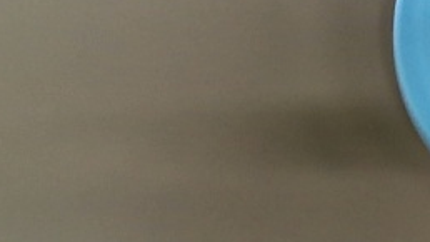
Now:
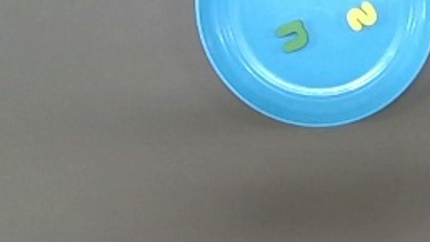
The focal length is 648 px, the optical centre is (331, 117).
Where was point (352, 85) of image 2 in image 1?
out of view
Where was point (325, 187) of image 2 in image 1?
out of view
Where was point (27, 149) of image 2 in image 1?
[92, 214]
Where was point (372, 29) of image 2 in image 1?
out of view
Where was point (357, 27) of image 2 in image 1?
out of view
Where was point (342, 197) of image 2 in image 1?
out of view
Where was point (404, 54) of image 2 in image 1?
out of view
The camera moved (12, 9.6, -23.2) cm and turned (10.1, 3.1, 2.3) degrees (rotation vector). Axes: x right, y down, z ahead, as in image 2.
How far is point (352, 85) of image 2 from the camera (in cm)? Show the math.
Same point in image 1: out of view, so can't triangulate
Depth by eye ≈ 55.1 cm
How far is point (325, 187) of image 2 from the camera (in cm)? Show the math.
Same point in image 1: out of view, so can't triangulate
Depth by eye ≈ 58.0 cm
